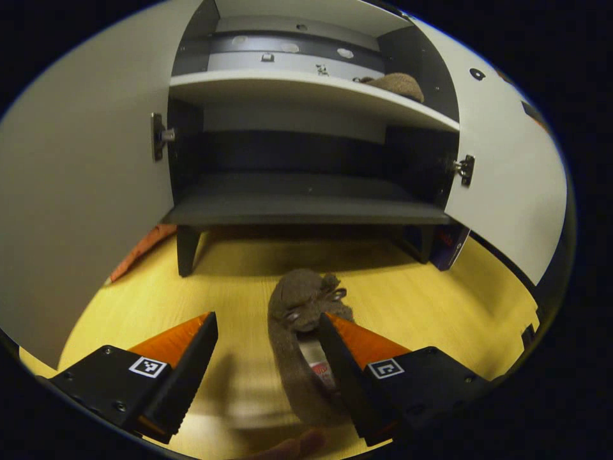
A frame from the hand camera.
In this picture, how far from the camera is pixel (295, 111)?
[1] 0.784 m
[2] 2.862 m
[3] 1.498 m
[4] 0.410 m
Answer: [4]
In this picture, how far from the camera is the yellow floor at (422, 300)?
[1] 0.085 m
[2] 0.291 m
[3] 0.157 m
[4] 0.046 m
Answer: [2]
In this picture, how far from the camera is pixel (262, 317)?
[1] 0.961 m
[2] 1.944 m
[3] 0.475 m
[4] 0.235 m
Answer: [4]
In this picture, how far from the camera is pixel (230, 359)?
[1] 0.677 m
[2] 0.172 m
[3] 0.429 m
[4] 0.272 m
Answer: [2]
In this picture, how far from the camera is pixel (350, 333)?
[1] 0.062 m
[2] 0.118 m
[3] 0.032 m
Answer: [2]
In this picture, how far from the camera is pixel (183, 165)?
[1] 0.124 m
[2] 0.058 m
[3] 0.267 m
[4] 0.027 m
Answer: [3]
